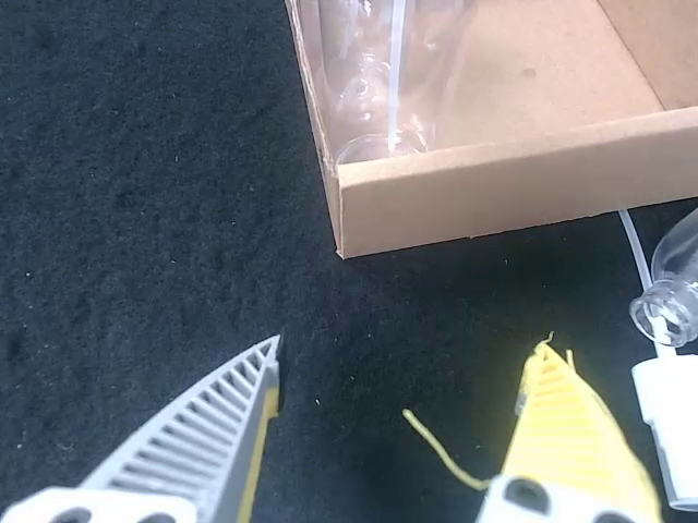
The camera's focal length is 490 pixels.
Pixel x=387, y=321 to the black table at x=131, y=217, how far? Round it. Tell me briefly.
4 inches

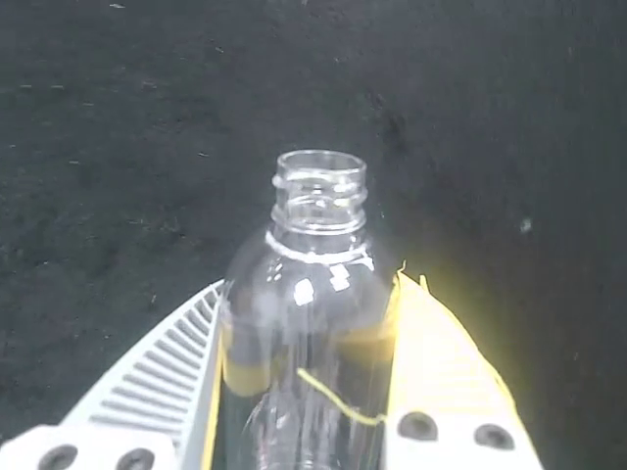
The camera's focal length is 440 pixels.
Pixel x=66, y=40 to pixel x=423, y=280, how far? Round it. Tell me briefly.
8 inches

